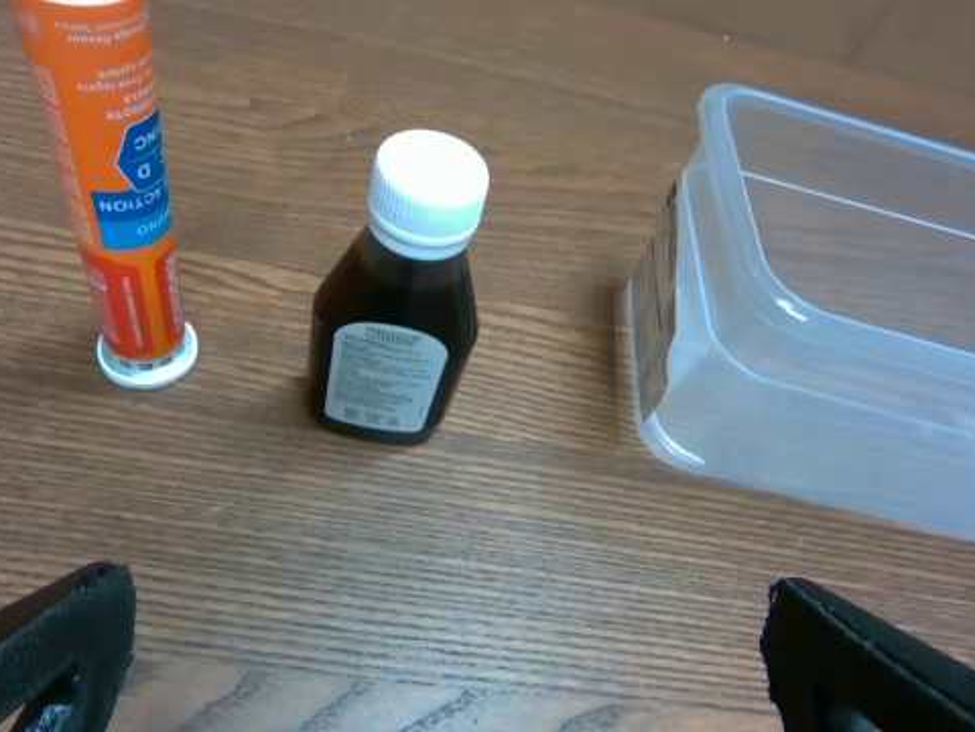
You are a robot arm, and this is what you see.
lateral correction for the container seen at [862, 285] = right
the white cap seen at [429, 186] sideways distance from gripper = left 3 millimeters
horizontal and vertical end effector correction for the orange tube seen at [86, 37] = left 76 millimeters and up 74 millimeters
Fingers up or down in cam image for the white cap seen at [429, 186] = up
forward fingertip travel left to the container seen at [862, 285] = 238 millimeters
TCP to the white cap seen at [429, 186] along tool axis = 92 millimeters
